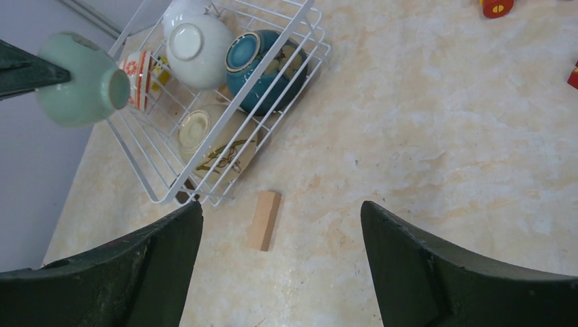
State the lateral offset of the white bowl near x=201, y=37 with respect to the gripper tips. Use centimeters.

Left by 12.4 cm.

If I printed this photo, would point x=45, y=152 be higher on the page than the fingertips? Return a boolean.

True.

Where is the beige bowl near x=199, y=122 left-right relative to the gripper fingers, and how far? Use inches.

Left by 4.5 in.

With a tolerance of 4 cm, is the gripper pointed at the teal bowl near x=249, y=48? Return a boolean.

False

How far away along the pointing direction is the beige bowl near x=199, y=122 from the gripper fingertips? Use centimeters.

21.5 cm.

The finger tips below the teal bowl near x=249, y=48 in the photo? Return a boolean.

True.

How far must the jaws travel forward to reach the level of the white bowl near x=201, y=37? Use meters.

0.341 m.

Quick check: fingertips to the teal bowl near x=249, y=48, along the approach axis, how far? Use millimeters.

280 mm.

